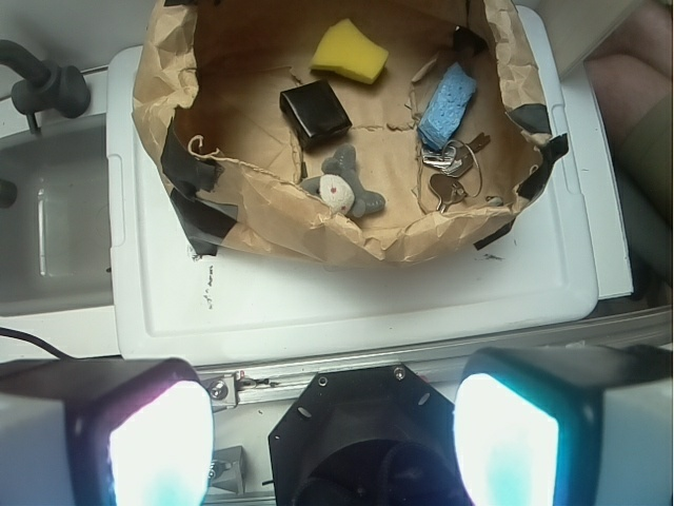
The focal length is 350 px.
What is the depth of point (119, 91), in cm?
31.0
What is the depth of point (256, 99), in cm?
30.3
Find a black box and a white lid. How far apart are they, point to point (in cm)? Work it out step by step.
Black box: at (315, 113), depth ≈ 27.3 cm
White lid: at (348, 302), depth ≈ 28.7 cm
Difference across the image ≈ 15.3 cm
Depth difference = 28.7 − 27.3 = 1.4 cm
Straight-line distance = √(difference across the image² + depth difference²) = √(15.3² + 1.4²) = 15.4 cm
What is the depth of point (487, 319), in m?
0.28
